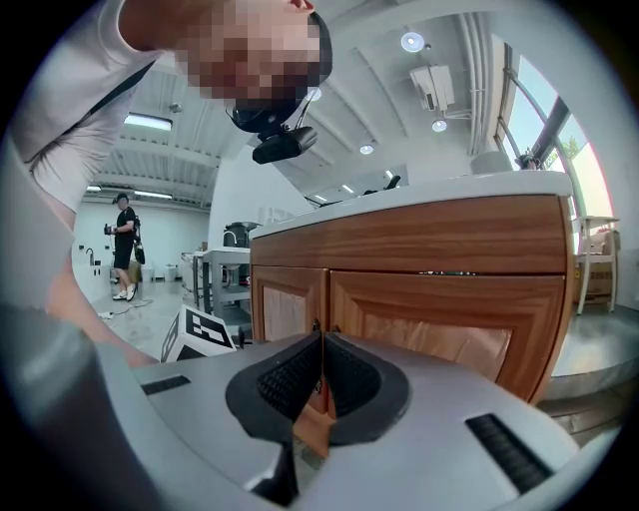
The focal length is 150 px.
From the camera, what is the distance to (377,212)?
0.608ft

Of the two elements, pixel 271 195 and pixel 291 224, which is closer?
pixel 291 224

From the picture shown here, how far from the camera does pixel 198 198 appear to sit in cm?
414.7

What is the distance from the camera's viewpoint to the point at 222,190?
246.1 cm

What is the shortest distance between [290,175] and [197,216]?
20.927 feet

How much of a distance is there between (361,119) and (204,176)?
619.0 cm

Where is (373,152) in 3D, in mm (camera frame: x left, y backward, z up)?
(-2642, -6577, 5359)

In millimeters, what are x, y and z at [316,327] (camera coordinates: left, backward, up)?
(11, -258, -129)

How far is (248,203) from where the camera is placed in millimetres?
3605

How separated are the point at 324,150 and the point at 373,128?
283.2cm

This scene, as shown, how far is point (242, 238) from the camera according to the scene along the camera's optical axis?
2.33m

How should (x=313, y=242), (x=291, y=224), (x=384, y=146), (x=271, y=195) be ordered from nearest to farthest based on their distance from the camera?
1. (x=313, y=242)
2. (x=291, y=224)
3. (x=271, y=195)
4. (x=384, y=146)

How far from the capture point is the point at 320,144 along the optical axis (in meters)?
6.71

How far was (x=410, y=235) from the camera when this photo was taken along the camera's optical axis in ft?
0.52

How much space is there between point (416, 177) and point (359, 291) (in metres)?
7.56

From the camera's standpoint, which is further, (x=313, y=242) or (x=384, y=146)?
(x=384, y=146)

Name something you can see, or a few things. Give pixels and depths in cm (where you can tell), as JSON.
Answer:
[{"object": "cabinet", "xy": [439, 298], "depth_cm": 13.6}, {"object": "person", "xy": [124, 246]}, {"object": "workbench", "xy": [216, 268], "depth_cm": 91.6}]

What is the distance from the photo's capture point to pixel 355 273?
20.6 cm
